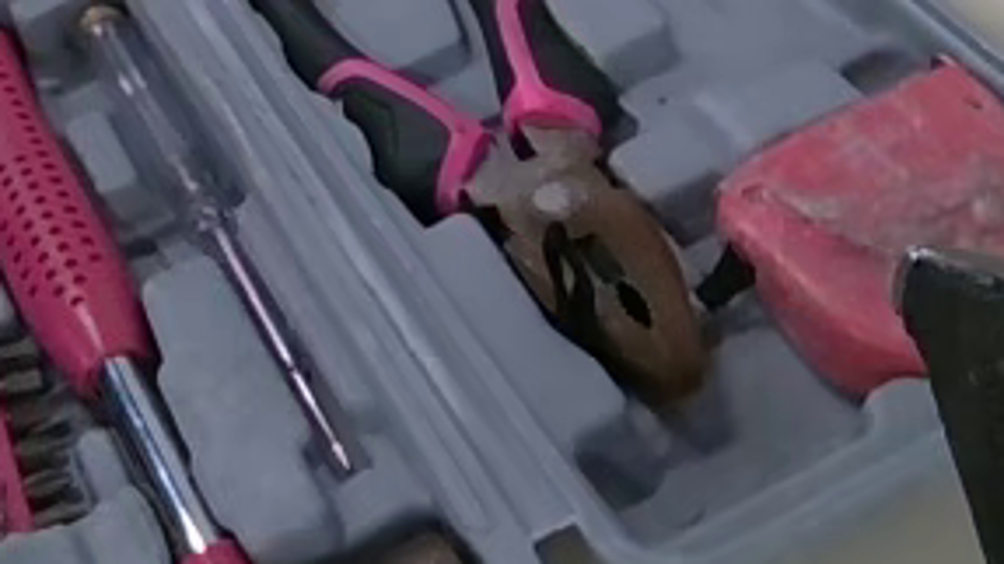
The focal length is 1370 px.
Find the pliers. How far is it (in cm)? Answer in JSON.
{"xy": [589, 250], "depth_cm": 24.8}
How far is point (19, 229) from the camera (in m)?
0.27
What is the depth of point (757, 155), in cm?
25.9
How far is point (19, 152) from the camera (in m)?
0.29
